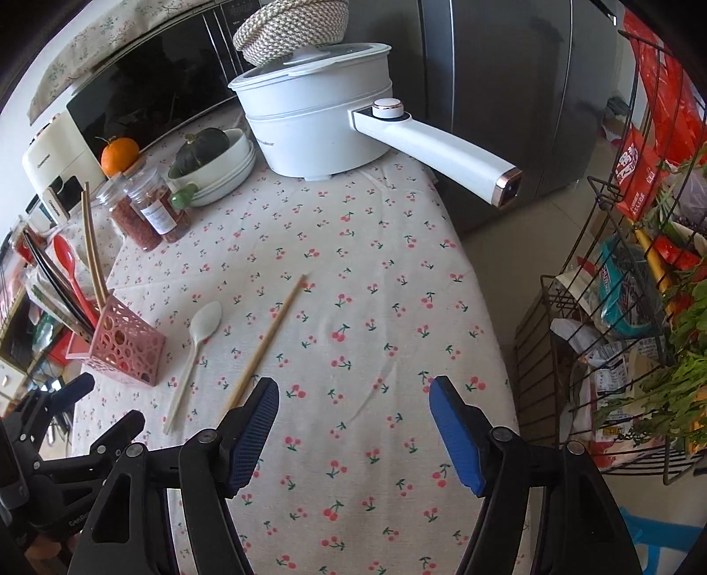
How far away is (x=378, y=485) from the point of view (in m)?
0.17

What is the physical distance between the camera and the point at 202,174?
1.064 ft

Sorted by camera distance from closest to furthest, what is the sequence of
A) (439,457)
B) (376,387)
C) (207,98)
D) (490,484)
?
(490,484) < (439,457) < (376,387) < (207,98)

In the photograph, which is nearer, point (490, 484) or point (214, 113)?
point (490, 484)

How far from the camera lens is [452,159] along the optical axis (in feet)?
0.66

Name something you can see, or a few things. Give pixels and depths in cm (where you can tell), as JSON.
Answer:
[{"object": "wire rack", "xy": [641, 288]}, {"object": "long handle", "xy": [438, 146], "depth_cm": 20.8}, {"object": "basket", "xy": [124, 350], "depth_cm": 20.5}, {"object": "squash", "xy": [208, 155], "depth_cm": 33.4}]

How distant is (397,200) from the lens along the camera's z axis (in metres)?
0.32

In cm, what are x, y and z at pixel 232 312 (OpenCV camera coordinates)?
(-13.4, 0.1, 27.6)

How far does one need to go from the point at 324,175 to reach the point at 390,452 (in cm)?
35.5

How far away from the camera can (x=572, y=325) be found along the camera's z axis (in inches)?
10.23

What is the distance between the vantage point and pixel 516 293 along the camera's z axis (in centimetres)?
56.2

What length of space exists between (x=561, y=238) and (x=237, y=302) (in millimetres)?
856

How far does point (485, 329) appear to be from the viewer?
222 millimetres

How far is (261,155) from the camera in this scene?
17.27 inches

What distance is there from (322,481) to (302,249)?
240mm

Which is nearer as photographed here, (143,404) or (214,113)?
(143,404)

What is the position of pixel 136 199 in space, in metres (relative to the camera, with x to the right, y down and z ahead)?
(-0.314, -0.160, 0.271)

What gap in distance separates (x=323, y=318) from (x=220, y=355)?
0.375 feet
